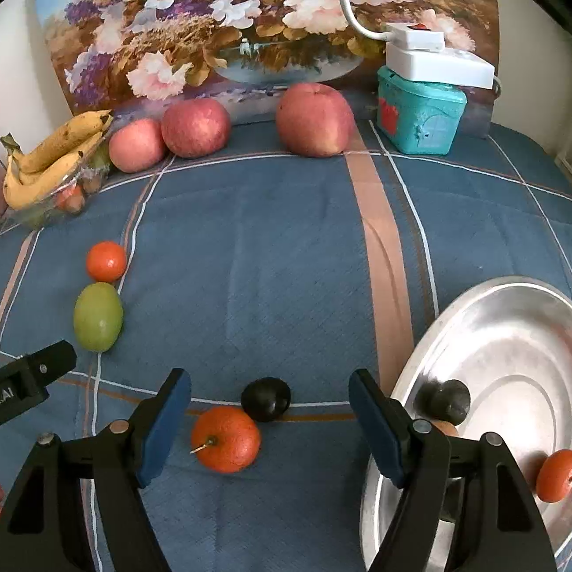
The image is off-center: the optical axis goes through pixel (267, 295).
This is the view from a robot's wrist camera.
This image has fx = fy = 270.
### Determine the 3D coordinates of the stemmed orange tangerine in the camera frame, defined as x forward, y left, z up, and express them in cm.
(11.9, 2.1, -6.7)

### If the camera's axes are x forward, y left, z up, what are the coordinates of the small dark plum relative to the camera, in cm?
(13.1, 0.1, -5.0)

